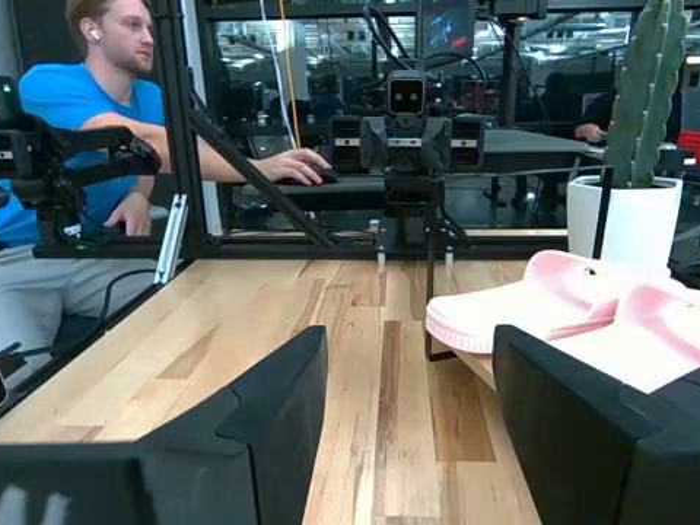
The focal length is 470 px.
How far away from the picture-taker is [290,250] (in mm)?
793

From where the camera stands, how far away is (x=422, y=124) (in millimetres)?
568

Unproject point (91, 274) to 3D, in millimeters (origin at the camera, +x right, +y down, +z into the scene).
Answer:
(-403, 19, 754)

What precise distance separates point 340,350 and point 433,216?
0.306m

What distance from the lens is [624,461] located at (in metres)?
0.059

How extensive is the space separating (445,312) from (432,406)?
3.13 inches

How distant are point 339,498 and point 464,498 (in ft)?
0.267

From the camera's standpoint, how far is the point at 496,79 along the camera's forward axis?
1436 mm

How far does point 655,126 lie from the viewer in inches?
21.97

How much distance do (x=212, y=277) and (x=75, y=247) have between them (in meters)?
0.283

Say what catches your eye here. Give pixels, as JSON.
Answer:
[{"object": "blue shirt", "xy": [57, 95]}]

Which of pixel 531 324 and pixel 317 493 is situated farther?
pixel 531 324

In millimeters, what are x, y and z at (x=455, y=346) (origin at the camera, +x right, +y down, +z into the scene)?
(86, 68, 378)

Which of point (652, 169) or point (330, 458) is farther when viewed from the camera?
point (652, 169)

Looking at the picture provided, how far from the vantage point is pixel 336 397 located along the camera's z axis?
0.414 metres

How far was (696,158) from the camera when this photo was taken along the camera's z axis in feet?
7.181

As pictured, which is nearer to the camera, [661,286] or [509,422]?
[509,422]

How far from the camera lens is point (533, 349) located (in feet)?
0.291
